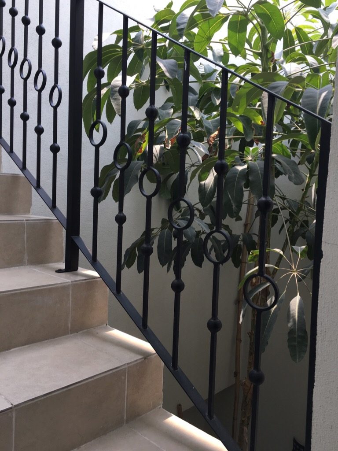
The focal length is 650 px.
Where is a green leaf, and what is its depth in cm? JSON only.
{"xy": [296, 330], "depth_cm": 194.0}
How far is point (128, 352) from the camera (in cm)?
205.9
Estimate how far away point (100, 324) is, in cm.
226.9
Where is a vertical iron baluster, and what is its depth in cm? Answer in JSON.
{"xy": [217, 264], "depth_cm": 184.6}
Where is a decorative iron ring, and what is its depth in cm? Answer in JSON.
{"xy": [250, 300], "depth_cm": 176.9}
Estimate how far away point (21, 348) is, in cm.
202.9
